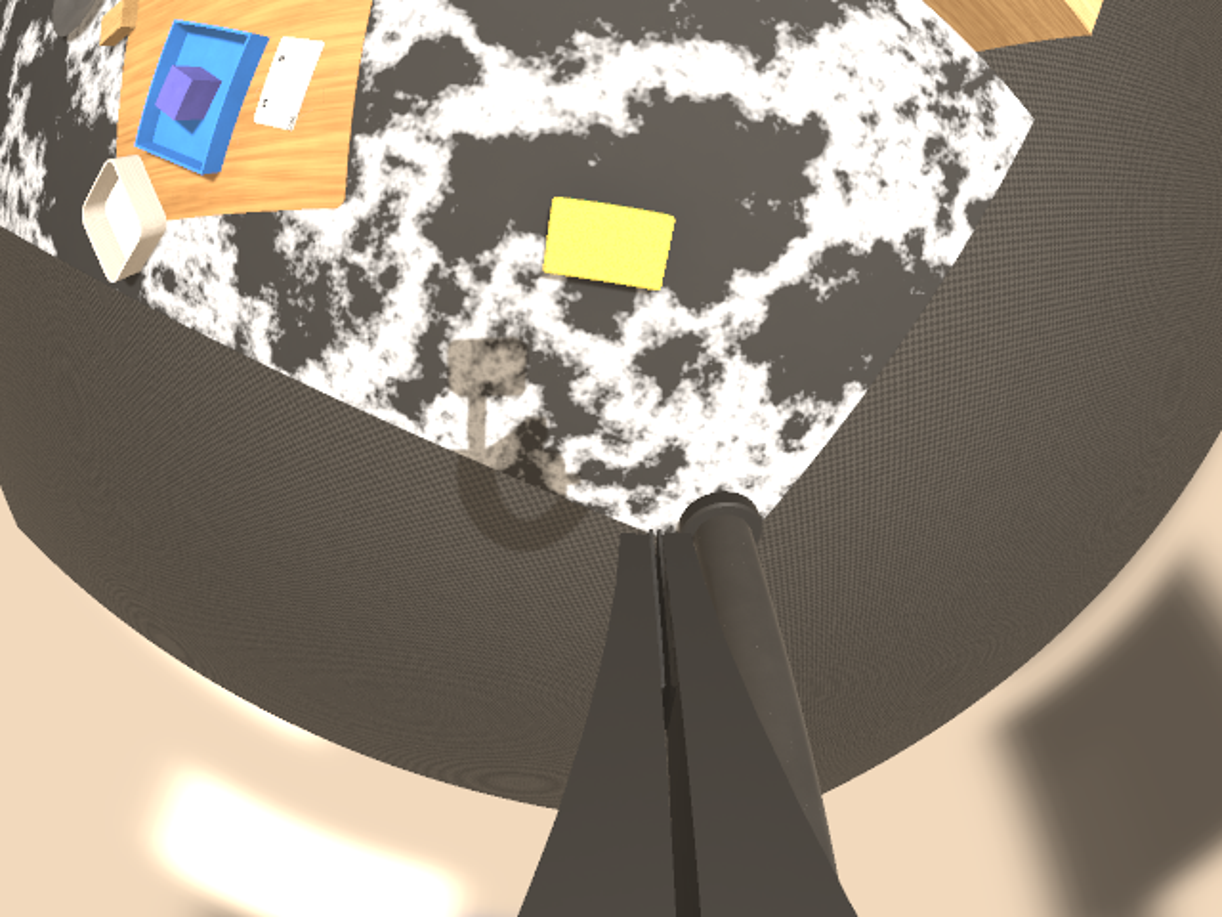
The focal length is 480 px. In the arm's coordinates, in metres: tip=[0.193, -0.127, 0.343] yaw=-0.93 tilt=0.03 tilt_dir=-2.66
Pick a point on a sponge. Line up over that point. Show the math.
Sponge: pixel (608, 243)
Going straight down, the gripper lands at: (630, 281)
Offset right in the picture ~ -0.018 m
Offset up in the picture ~ 0.035 m
Picture right, in the arm's axes = (cos(yaw), sin(yaw)) = (cos(-0.93), sin(-0.93)) = (0.598, -0.802)
Picture up, in the arm's axes = (-sin(yaw), cos(yaw)) = (0.802, 0.598)
Move = offset right * picture right + offset up * picture up = -0.018 * (0.598, -0.802) + 0.035 * (0.802, 0.598) = (0.017, 0.035) m
New position = tip + move = (0.193, -0.127) + (0.017, 0.035) = (0.210, -0.092) m
Length of the move = sqrt(0.017**2 + 0.035**2) = 0.039 m
Lined up to begin with (within 0.02 m)? 0.039 >= 0.02, so no
